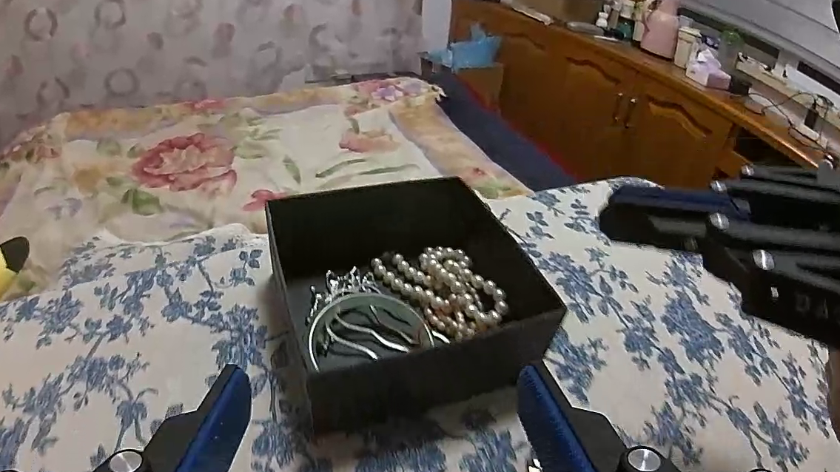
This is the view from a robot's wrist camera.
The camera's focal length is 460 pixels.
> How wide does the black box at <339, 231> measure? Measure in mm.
141 millimeters
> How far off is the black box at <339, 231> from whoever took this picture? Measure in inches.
11.2 inches
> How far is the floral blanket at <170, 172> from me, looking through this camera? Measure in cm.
93.7 centimeters
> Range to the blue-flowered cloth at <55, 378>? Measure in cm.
21.1 centimeters
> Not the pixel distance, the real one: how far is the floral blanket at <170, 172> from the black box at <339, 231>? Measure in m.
0.814 meters
